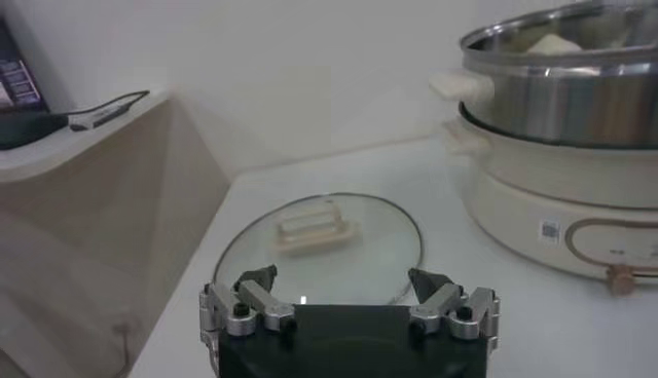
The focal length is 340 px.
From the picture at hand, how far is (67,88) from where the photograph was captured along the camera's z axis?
67.0 centimetres

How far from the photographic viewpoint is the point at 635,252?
29.3cm

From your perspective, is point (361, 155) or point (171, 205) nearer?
point (361, 155)

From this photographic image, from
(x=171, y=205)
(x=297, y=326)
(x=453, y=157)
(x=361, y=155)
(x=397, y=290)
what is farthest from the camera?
(x=171, y=205)

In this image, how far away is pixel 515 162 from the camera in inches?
12.78

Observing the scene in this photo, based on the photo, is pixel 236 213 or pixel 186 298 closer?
pixel 186 298

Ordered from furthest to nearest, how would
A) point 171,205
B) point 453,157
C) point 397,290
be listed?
point 171,205 → point 453,157 → point 397,290

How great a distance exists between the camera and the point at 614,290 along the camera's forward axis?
1.004 feet

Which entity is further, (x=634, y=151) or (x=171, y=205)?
(x=171, y=205)

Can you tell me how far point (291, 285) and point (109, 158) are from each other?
578mm

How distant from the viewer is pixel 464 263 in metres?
0.39

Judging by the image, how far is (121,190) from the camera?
780 millimetres

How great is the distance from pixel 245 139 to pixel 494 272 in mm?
537

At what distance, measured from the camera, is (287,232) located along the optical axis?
446mm

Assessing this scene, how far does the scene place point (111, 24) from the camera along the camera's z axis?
2.008ft

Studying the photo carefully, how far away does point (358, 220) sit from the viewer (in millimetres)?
501

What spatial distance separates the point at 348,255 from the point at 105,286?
830 millimetres

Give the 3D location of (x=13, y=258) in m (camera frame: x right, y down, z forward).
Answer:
(-0.835, 0.179, 0.883)

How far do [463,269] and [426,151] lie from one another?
30.7 centimetres

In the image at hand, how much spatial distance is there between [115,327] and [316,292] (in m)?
0.93

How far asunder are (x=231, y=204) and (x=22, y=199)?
1.880ft

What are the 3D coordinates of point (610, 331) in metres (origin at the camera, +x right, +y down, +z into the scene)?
(0.242, 0.122, 0.290)

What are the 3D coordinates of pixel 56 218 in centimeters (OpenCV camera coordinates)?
(-67.2, 6.8, 81.8)
